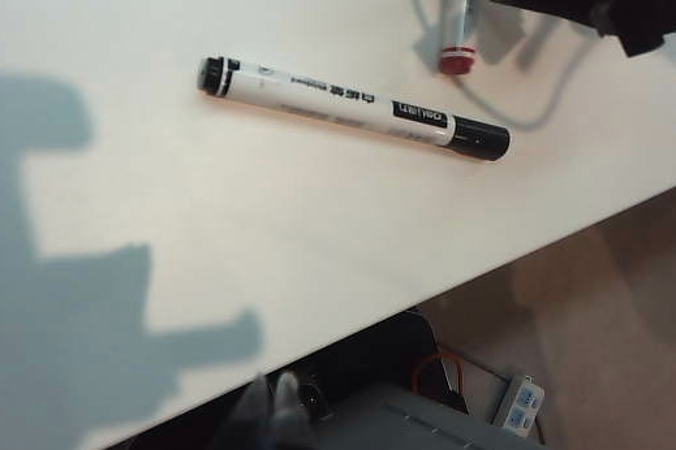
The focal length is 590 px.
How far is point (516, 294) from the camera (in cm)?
127.0
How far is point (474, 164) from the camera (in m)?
0.287
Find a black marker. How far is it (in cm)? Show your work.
Location: (229, 78)
Edge pixels: (350, 125), (358, 90)
Size in pixels = sqrt((358 - 350)^2 + (125 - 90)^2) = 36 px
True size ≈ 1.5 cm
Depth = focal length * true size / size in pixels = 590 * 1.5 / 36 = 24.6 cm
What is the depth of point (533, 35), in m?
0.302
